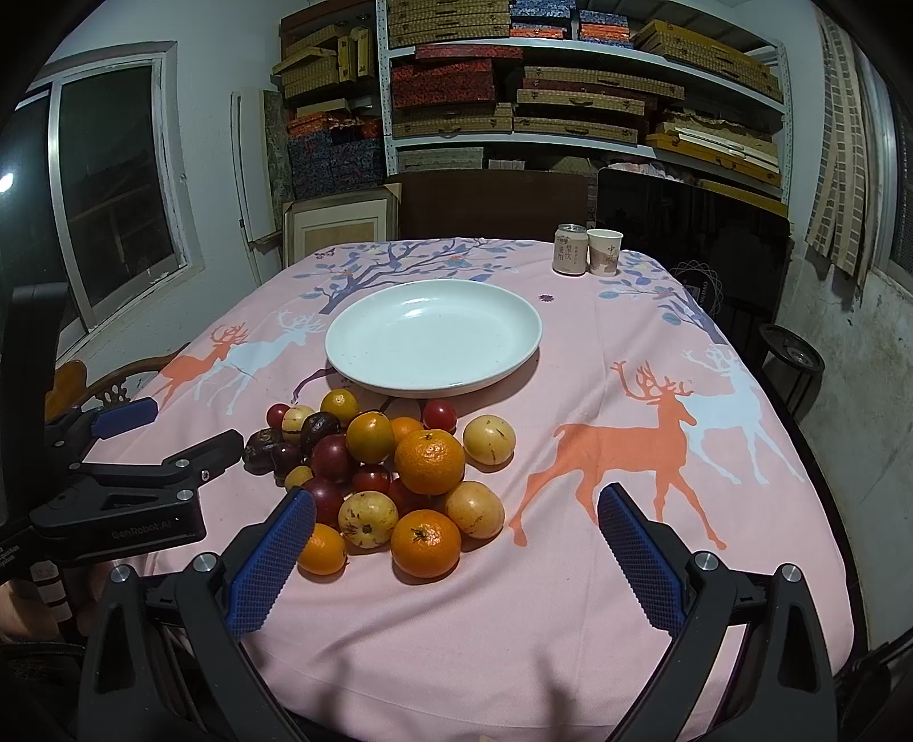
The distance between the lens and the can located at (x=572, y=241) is 58 centimetres.
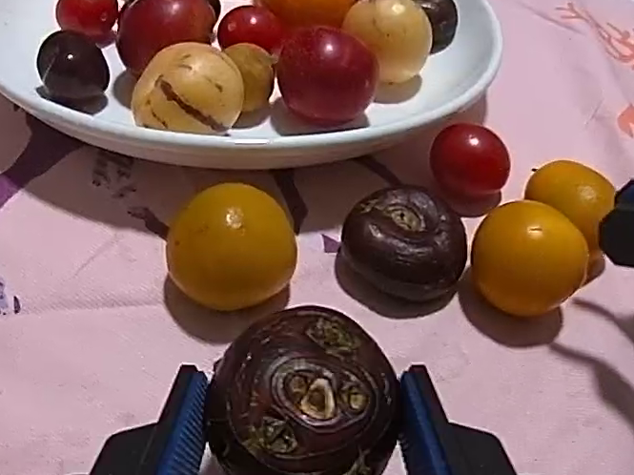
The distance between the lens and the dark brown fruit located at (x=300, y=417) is 10 centimetres.
